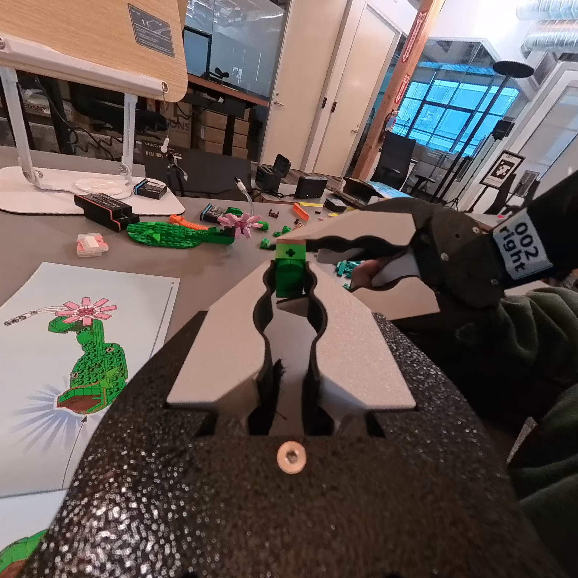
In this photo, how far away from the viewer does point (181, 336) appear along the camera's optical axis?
8.3 centimetres

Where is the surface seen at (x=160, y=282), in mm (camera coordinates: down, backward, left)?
(-7, -274, 146)

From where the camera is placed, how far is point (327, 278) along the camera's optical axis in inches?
4.53

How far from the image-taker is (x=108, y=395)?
16.4 centimetres

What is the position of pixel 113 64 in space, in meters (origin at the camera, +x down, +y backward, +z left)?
(-0.300, -0.324, 0.235)

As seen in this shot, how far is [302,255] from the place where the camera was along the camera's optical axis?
127mm

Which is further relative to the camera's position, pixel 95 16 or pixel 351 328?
pixel 95 16

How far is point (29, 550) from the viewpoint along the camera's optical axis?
0.347 feet

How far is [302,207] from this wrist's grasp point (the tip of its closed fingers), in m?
0.538

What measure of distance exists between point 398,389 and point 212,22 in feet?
14.444

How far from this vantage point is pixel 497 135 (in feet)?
12.916

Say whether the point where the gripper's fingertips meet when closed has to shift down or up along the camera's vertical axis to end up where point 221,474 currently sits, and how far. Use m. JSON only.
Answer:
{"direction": "down", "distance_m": 0.051}

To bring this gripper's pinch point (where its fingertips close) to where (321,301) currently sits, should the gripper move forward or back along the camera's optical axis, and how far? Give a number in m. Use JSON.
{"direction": "back", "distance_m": 0.052}

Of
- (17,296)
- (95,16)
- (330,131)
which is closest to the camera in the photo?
(17,296)

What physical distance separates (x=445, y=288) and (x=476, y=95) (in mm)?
6664

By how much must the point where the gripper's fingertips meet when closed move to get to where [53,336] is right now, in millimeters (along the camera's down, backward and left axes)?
(53, -39, 187)

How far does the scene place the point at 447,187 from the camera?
11.035ft

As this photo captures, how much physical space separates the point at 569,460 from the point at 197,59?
9.165ft

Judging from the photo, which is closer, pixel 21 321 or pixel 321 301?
pixel 321 301

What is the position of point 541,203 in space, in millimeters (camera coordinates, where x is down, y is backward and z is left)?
(-49, -139, -145)

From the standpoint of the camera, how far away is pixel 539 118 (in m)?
4.456

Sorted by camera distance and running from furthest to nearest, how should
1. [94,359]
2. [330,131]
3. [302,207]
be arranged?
[330,131] → [302,207] → [94,359]

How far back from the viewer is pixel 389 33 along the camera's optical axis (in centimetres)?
404.5

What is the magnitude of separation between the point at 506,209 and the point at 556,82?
12.417 feet

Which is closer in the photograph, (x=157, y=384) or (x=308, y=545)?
(x=308, y=545)

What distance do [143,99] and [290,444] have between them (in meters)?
2.715

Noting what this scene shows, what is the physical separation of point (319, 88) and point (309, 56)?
46.4cm
